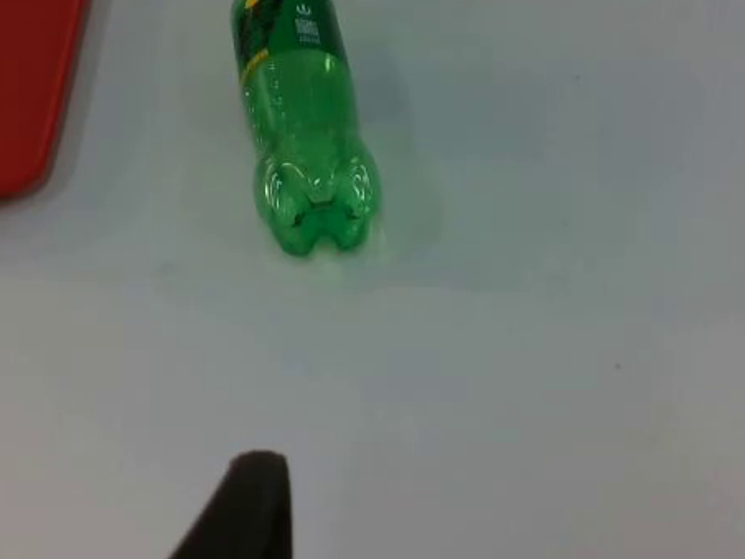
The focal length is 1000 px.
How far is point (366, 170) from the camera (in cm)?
49.1
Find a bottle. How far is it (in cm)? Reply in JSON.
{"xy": [313, 177], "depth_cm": 47.8}
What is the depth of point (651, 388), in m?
0.450
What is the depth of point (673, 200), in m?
0.520
